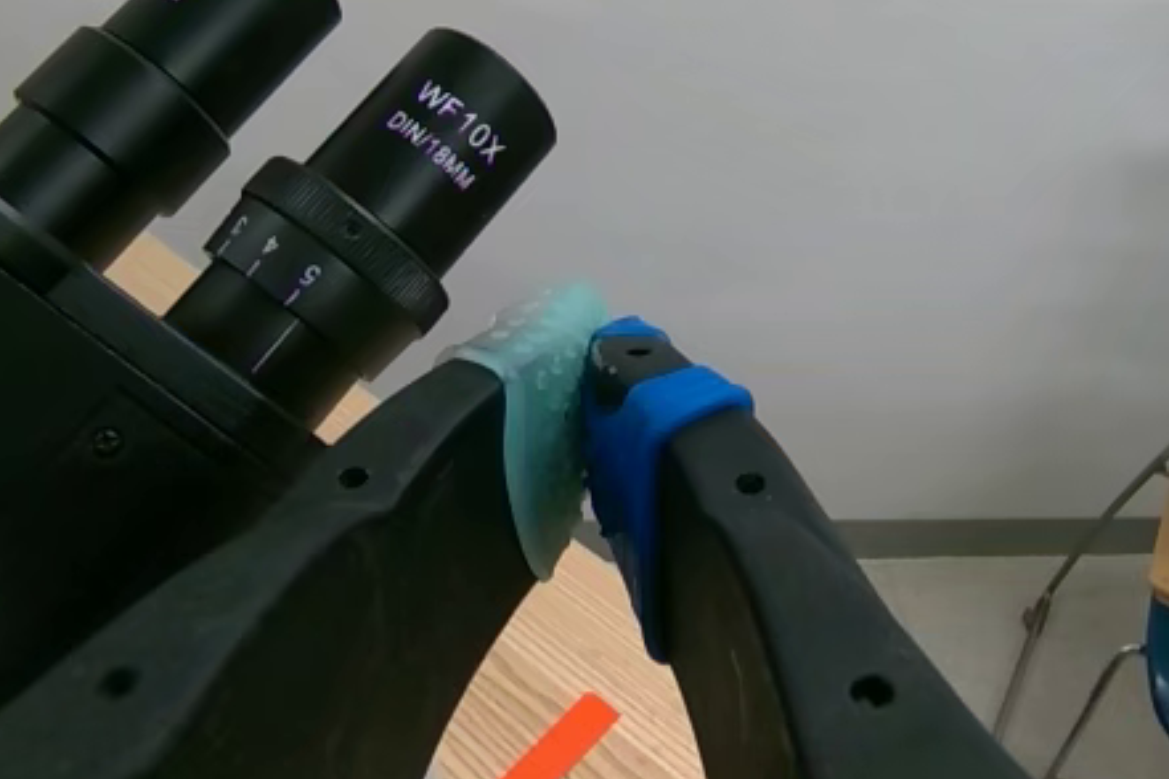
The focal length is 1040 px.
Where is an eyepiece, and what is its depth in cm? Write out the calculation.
Location: (446, 128)
Endpoints: (283, 159), (446, 268)
Size in the image = √((446 - 283)² + (268 - 159)²) = 196 px
Actual size ≈ 2.9 cm
Depth = focal length · actual size / size in the image = 1040 · 2.9 / 196 = 15.4 cm
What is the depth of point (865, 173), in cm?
113.2
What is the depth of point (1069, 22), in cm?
103.1
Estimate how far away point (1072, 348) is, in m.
1.310
